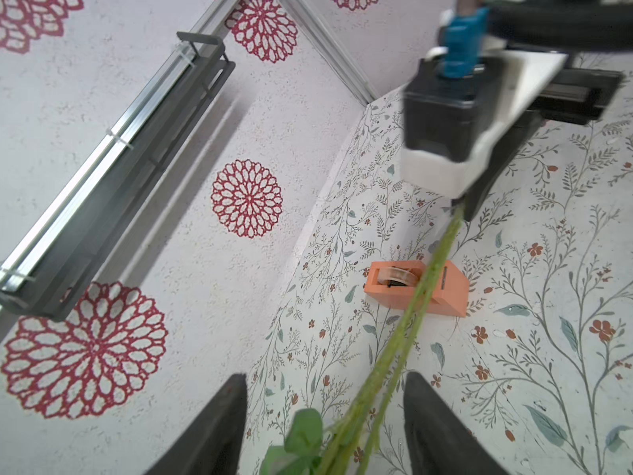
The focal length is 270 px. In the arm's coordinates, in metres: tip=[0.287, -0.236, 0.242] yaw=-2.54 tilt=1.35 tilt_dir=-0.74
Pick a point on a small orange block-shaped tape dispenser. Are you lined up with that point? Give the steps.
Small orange block-shaped tape dispenser: pixel (449, 302)
Going straight down, the gripper lands at: (540, 457)
Offset right in the picture ≈ -0.017 m
Offset up in the picture ≈ 0.124 m
Picture right, in the arm's axes = (cos(yaw), sin(yaw)) = (cos(-2.54), sin(-2.54)) = (-0.824, -0.566)
Picture up, in the arm's axes = (-sin(yaw), cos(yaw)) = (0.566, -0.824)
Move = offset right · picture right + offset up · picture up = -0.017 · (-0.824, -0.566) + 0.124 · (0.566, -0.824) = (0.084, -0.093) m
New position = tip + move = (0.287, -0.236) + (0.084, -0.093) = (0.371, -0.329) m
Distance to move = √(0.084² + (-0.093)²) = 0.125 m
Lined up (within 0.02 m)? 0.125 ≥ 0.02, so no
